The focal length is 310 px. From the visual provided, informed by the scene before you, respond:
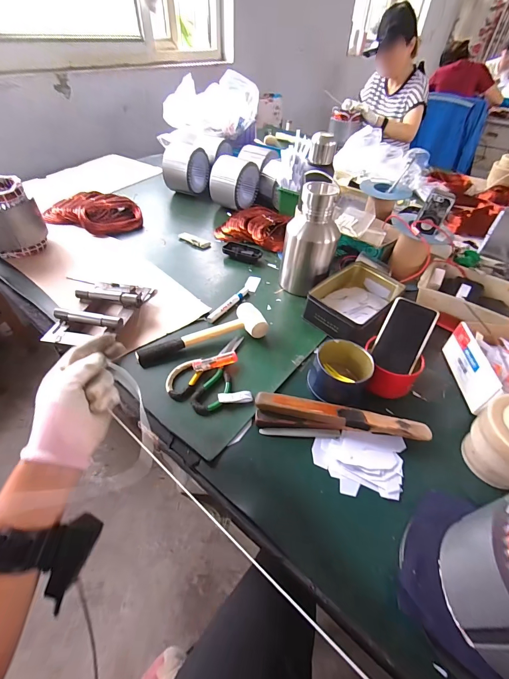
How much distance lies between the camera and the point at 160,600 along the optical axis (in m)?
0.929

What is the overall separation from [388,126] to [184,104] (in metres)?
1.172

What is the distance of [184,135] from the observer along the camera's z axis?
1.315 m

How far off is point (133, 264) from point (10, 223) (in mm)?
303

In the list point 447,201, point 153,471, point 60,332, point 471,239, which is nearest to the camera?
point 60,332

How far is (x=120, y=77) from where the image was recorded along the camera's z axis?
1522mm

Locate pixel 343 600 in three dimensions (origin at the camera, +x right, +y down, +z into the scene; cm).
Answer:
(10.7, 31.5, 37.0)

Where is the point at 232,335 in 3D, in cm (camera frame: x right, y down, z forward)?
(-4.6, -0.9, 64.0)

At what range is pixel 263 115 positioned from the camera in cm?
226.1

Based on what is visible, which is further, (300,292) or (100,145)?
(100,145)

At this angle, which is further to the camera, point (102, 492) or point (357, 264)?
point (102, 492)

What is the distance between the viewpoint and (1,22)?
131.0 centimetres

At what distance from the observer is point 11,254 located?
2.645 ft

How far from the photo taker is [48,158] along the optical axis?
1.441m

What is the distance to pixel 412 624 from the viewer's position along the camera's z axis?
35.0 centimetres

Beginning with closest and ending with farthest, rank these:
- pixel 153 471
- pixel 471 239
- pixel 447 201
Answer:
pixel 447 201 < pixel 471 239 < pixel 153 471

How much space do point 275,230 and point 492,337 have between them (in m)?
0.633

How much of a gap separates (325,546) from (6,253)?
97.8cm

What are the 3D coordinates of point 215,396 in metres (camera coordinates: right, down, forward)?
(-0.069, 0.099, 0.536)

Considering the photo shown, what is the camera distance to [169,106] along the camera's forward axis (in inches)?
49.84

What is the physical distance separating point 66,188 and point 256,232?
79.8 cm

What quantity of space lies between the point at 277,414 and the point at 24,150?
164.0 cm

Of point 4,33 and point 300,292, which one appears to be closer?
point 300,292
